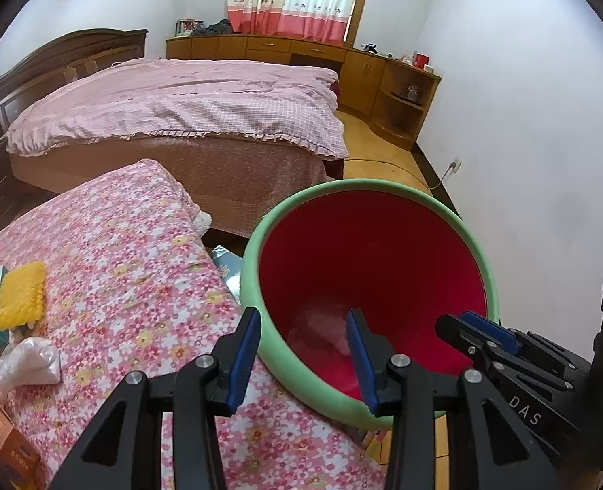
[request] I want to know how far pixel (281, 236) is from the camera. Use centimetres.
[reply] 22.7cm.
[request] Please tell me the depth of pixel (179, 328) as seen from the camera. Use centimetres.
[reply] 14.4cm.
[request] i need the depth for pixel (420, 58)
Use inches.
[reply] 68.7in.
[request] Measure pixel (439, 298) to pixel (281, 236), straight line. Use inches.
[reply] 8.1in.
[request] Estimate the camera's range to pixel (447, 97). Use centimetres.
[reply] 141.5cm.
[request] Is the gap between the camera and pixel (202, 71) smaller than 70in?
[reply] Yes.
